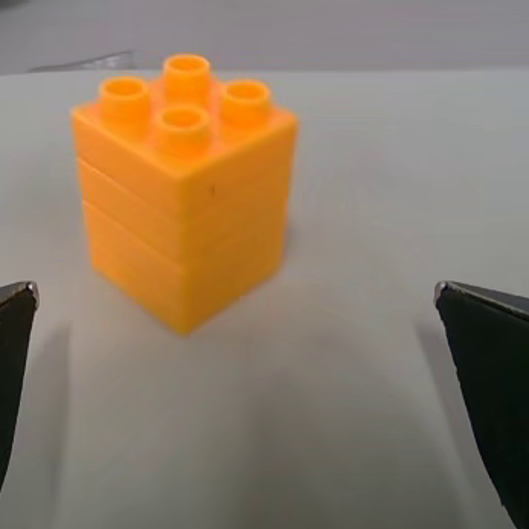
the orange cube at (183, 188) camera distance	10 centimetres
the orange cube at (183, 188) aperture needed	4 centimetres
